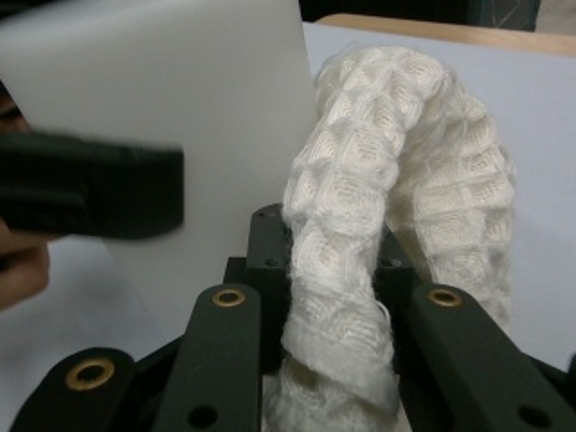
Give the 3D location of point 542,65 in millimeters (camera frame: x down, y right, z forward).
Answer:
(-124, 210, 324)

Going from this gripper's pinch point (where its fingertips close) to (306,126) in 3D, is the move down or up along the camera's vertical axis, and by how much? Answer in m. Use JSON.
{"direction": "up", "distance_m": 0.029}

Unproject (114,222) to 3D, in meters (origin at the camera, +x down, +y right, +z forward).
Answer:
(0.001, -0.039, 0.086)

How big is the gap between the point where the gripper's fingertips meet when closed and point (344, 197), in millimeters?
39

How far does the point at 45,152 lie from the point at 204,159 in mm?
43

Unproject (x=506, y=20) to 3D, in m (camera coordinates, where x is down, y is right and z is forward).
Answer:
(-0.771, 0.863, 1.545)

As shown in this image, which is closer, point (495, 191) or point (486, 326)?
point (486, 326)

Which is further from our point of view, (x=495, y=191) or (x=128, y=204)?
(x=495, y=191)

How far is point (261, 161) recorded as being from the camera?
0.11 m

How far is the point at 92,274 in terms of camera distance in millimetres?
241

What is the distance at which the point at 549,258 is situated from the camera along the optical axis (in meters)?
0.19

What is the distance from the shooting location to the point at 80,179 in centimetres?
8.0

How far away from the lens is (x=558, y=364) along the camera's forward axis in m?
0.15

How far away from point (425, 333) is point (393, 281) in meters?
0.02

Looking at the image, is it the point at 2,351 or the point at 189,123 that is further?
the point at 2,351

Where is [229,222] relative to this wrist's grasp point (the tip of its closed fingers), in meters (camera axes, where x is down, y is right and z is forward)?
(-0.004, -0.026, 0.014)

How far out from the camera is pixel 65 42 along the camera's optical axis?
0.285 feet

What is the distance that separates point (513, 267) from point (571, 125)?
0.14 meters

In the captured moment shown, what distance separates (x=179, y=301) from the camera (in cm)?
13.9

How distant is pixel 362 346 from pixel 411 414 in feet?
0.06

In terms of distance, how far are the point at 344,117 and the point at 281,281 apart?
0.121 ft

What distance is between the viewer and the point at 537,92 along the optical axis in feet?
0.97

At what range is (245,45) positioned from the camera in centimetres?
10.1

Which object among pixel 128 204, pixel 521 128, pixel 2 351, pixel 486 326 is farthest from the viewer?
pixel 521 128

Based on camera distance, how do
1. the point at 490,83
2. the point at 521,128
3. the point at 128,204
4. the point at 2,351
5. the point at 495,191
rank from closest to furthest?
1. the point at 128,204
2. the point at 495,191
3. the point at 2,351
4. the point at 521,128
5. the point at 490,83

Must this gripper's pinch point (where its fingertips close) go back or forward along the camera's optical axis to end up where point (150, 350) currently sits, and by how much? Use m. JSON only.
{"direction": "forward", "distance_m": 0.081}

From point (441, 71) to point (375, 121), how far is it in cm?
2.4
